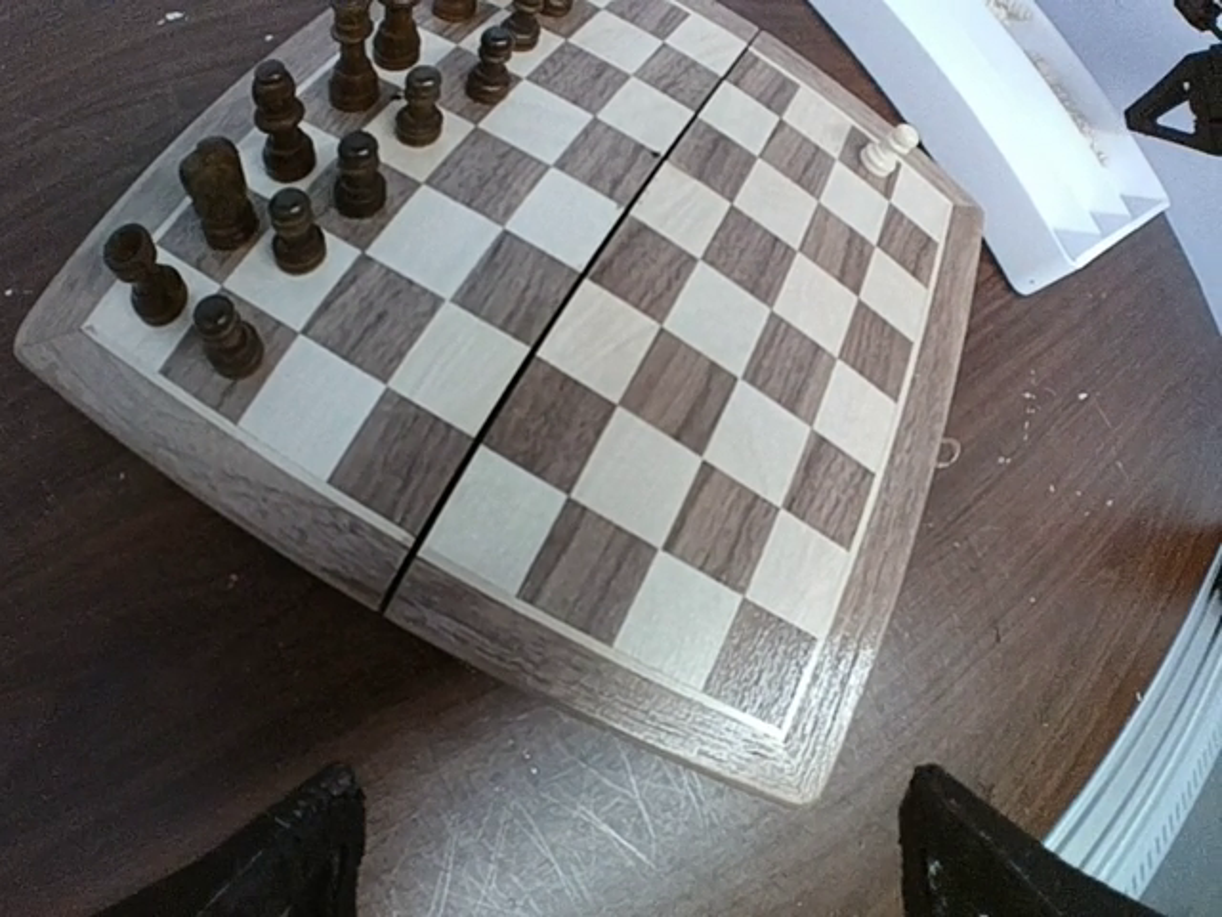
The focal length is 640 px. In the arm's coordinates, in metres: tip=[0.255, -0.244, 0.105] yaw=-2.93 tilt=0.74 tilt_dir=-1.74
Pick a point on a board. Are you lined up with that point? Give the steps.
Board: pixel (596, 409)
Spot straight below the gripper: (531, 730)
Gap right in the picture ≈ 0.011 m
Gap up in the picture ≈ 0.092 m
Picture right, in the arm's axes = (cos(yaw), sin(yaw)) = (cos(-2.93), sin(-2.93)) = (-0.978, -0.210)
Picture up, in the arm's axes = (-sin(yaw), cos(yaw)) = (0.210, -0.978)
Move = gap right × picture right + gap up × picture up = 0.011 × (-0.978, -0.210) + 0.092 × (0.210, -0.978) = (0.009, -0.092) m
Goal = tip + move = (0.255, -0.244) + (0.009, -0.092) = (0.264, -0.336) m
Length of the move = √(0.009² + (-0.092)²) = 0.092 m
Lined up (within 0.02 m)? 0.092 ≥ 0.02, so no
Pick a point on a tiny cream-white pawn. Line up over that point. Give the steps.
Tiny cream-white pawn: pixel (881, 157)
Spot straight below the gripper: (531, 730)
Gap right in the picture ≈ 0.130 m
Gap up in the picture ≈ 0.223 m
Picture right, in the arm's axes = (cos(yaw), sin(yaw)) = (cos(-2.93), sin(-2.93)) = (-0.978, -0.210)
Picture up, in the arm's axes = (-sin(yaw), cos(yaw)) = (0.210, -0.978)
Move = gap right × picture right + gap up × picture up = 0.130 × (-0.978, -0.210) + 0.223 × (0.210, -0.978) = (-0.080, -0.245) m
Goal = tip + move = (0.255, -0.244) + (-0.080, -0.245) = (0.175, -0.489) m
Length of the move = √((-0.080)² + (-0.245)²) = 0.258 m
Lined up before the move (within 0.02 m)? 0.258 ≥ 0.02, so no
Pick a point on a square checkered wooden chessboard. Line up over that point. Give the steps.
Square checkered wooden chessboard: pixel (663, 497)
Spot straight below the gripper: (531, 730)
Gap right in the picture ≈ 0.031 m
Gap up in the picture ≈ 0.068 m
Picture right, in the arm's axes = (cos(yaw), sin(yaw)) = (cos(-2.93), sin(-2.93)) = (-0.978, -0.210)
Picture up, in the arm's axes = (-sin(yaw), cos(yaw)) = (0.210, -0.978)
Move = gap right × picture right + gap up × picture up = 0.031 × (-0.978, -0.210) + 0.068 × (0.210, -0.978) = (-0.016, -0.073) m
Goal = tip + move = (0.255, -0.244) + (-0.016, -0.073) = (0.239, -0.317) m
Length of the move = √((-0.016)² + (-0.073)²) = 0.075 m
Lined up before the move (within 0.02 m)? 0.075 ≥ 0.02, so no
